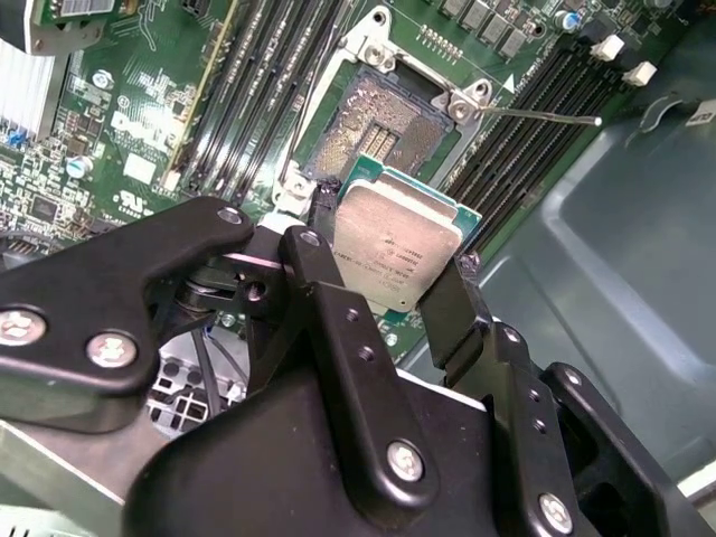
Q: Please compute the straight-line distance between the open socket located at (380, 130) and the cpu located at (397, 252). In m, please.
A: 0.08 meters
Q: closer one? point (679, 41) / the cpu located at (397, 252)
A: the cpu located at (397, 252)
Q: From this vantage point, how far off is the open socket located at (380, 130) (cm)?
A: 21 centimeters
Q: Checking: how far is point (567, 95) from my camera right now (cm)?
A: 20 centimeters
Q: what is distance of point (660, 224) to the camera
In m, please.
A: 0.17 meters
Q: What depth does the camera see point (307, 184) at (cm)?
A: 22 centimeters
